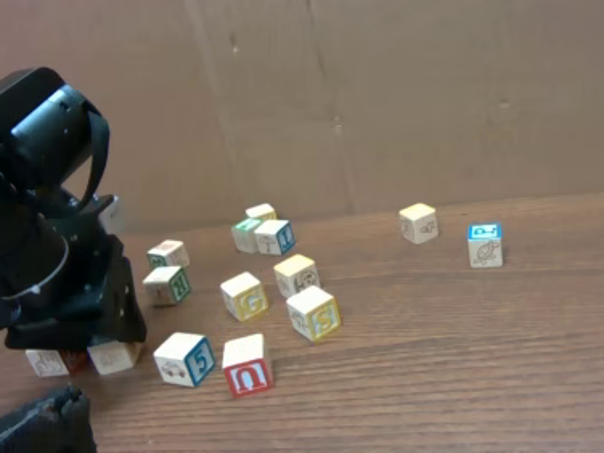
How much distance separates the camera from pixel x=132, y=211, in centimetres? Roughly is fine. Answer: Maybe 77 centimetres.
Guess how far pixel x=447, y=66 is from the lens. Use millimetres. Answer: Pixel x=447, y=66 sits about 547 millimetres away.
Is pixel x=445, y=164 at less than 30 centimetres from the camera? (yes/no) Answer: No
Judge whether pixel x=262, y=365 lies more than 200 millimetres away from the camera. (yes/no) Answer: Yes
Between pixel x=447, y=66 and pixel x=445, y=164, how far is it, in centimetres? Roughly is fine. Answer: Straight line: 11 centimetres.
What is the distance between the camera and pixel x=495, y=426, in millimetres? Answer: Depth: 307 millimetres.
